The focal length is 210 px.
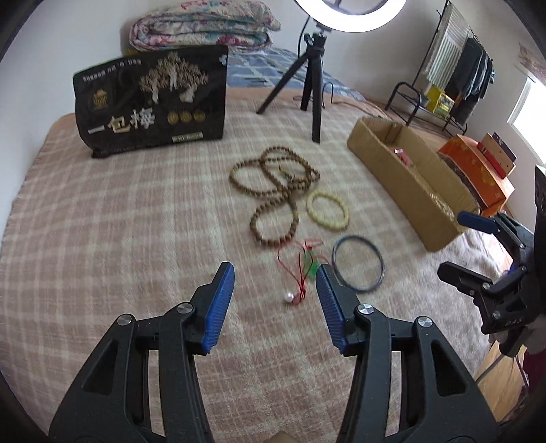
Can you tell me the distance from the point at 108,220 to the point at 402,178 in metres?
0.390

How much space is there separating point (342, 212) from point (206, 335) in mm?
228

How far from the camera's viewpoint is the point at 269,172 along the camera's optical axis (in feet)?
0.892

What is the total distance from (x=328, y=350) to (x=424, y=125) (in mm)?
2647

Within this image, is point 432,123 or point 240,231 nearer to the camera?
point 240,231

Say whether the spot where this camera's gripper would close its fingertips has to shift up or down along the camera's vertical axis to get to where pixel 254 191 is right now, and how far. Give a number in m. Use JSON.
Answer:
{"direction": "up", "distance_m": 0.062}

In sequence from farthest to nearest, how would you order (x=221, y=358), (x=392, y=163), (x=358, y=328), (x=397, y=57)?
(x=397, y=57)
(x=392, y=163)
(x=221, y=358)
(x=358, y=328)

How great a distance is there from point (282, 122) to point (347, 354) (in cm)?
38.8

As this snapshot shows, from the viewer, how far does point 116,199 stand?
204 millimetres

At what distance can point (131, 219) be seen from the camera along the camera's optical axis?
0.639 feet

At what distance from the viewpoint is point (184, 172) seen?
25.0 centimetres

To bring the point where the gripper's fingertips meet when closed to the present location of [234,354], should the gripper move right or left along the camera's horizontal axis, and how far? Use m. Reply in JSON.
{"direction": "left", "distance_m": 0.032}

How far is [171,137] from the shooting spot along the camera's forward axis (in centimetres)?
26.9

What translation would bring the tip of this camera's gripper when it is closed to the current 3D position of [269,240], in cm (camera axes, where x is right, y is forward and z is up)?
(-0.4, 7.9, 0.9)

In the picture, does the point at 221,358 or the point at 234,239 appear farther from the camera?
the point at 234,239

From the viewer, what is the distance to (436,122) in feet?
6.595

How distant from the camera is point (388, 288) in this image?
0.204m

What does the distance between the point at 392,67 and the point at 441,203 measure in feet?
6.776

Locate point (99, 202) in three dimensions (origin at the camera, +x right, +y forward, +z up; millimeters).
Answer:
(-217, 195, 15)

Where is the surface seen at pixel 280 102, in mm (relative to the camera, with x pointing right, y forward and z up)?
(17, 435, 258)

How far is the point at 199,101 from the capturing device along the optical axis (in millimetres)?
248

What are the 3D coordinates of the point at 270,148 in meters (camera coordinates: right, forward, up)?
(-0.004, 0.301, 0.098)

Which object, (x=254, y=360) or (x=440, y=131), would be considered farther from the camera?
(x=440, y=131)

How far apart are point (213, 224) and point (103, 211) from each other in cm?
14.3

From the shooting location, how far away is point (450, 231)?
0.674 feet

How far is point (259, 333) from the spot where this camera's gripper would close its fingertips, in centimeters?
7.4

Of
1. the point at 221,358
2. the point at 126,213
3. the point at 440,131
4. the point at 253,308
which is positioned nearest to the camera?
the point at 221,358
